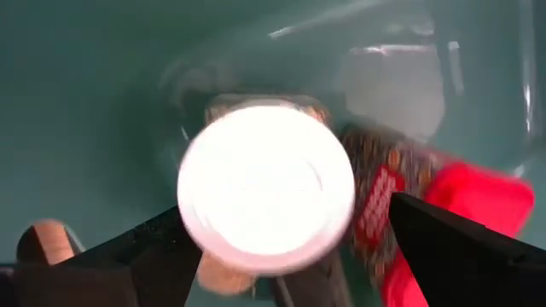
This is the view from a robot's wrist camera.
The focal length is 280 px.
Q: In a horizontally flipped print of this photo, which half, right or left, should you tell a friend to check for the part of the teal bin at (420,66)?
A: left
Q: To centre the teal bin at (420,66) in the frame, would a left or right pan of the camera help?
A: right
